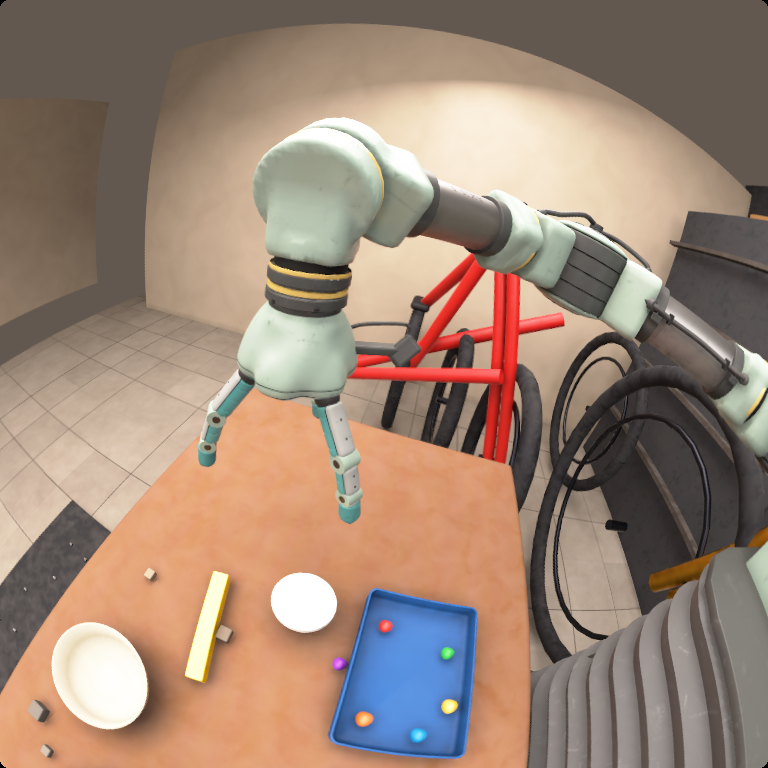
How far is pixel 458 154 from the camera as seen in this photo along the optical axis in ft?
5.389

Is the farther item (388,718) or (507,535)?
(507,535)

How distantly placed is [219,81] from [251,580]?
3.088 metres

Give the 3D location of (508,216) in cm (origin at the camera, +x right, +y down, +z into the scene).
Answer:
(10.3, -13.8, 23.0)

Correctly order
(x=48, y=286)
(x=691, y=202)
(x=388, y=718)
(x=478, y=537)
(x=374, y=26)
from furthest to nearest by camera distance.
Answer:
(x=48, y=286) > (x=691, y=202) > (x=374, y=26) > (x=478, y=537) > (x=388, y=718)

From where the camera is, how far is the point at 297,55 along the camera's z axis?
4.575ft

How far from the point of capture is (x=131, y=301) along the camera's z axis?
267.3cm

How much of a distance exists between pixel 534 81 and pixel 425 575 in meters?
2.528

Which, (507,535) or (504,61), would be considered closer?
(507,535)

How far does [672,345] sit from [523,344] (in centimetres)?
204.9

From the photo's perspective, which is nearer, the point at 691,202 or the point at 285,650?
the point at 285,650

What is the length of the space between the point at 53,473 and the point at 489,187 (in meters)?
2.914

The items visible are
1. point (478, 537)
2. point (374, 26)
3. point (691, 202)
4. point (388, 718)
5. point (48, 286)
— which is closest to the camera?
point (388, 718)

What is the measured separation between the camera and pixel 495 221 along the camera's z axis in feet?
0.751

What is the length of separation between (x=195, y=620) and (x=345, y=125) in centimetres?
48.1

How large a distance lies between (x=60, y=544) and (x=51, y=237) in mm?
3605

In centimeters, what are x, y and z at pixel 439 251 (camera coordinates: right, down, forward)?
(36.1, -86.2, 197.5)

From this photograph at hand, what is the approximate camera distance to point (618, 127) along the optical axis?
4.140ft

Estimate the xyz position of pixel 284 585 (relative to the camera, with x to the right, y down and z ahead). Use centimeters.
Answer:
(-10.8, 21.8, 29.4)

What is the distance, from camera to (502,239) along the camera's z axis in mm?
238

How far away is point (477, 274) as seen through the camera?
3.747 feet

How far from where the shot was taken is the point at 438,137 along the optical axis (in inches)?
63.36

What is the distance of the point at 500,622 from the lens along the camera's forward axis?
1.103 feet
